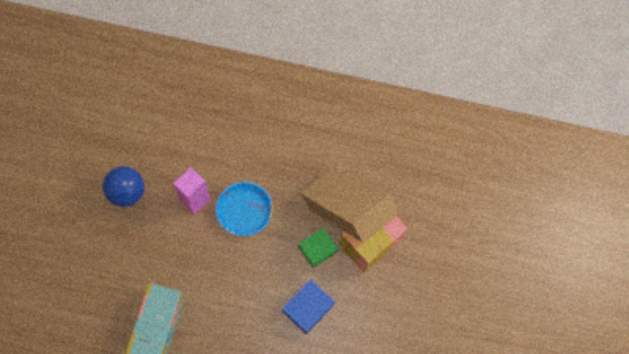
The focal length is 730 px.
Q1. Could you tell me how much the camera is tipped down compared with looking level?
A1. roughly 69 deg

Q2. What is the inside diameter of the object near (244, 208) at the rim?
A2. roughly 0.074 meters

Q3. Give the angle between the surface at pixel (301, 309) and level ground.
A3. roughly 1 deg

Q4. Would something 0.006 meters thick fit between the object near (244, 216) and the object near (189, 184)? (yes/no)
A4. yes

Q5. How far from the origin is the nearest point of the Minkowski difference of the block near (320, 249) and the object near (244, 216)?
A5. roughly 0.051 meters

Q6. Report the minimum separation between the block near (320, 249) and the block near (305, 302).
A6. roughly 0.020 meters

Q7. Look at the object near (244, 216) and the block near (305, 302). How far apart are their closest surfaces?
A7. roughly 0.097 meters

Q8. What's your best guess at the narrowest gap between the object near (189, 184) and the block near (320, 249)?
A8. roughly 0.142 meters

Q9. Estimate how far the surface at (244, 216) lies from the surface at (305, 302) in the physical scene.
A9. roughly 0.154 meters

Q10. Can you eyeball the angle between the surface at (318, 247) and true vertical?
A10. roughly 89 deg

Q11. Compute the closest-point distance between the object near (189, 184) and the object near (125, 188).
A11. roughly 0.048 meters

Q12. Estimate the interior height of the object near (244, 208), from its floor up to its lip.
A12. roughly 0.012 meters

